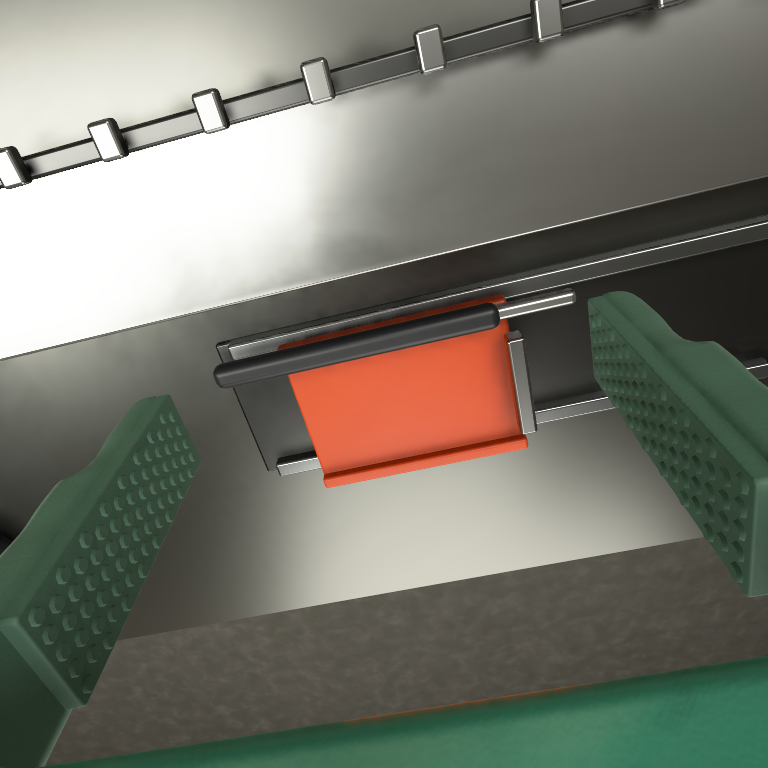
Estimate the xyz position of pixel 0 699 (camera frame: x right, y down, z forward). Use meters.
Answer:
(-0.056, 0.046, 0.084)

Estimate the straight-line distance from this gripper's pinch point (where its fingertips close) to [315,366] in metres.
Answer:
0.172

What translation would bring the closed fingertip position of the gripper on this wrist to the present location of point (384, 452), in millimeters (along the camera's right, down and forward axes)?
(1, 42, 216)

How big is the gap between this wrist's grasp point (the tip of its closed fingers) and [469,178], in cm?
15.8

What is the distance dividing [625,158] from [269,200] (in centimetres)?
16.4

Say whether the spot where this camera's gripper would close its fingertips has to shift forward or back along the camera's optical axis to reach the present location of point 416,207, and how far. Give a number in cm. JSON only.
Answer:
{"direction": "forward", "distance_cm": 12.6}

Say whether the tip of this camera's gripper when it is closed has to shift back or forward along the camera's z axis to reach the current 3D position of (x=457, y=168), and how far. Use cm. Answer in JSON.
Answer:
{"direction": "forward", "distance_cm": 11.8}

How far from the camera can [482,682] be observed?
1.680 metres

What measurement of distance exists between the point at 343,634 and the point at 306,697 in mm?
300

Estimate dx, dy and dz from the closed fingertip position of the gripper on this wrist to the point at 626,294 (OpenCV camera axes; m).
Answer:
(0.056, -0.021, -0.015)

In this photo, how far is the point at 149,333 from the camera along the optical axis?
0.356 meters

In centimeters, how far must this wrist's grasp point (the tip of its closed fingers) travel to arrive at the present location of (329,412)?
20.6

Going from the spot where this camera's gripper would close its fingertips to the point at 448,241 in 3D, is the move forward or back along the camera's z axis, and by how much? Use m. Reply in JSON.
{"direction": "forward", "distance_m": 0.134}

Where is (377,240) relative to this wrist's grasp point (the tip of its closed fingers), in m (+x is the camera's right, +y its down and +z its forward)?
(-0.002, -0.070, 0.133)

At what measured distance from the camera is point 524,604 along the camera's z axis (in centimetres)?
152.7

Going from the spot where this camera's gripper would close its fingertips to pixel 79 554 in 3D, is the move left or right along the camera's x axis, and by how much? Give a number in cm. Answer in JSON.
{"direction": "left", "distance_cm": 5.3}

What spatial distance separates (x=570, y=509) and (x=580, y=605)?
1271 millimetres

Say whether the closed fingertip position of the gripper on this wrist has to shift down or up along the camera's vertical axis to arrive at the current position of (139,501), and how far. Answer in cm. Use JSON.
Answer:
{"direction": "down", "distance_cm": 2.5}

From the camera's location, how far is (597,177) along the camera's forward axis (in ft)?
0.873

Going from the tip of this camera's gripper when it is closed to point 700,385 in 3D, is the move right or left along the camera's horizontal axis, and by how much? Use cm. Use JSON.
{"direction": "right", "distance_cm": 5.2}
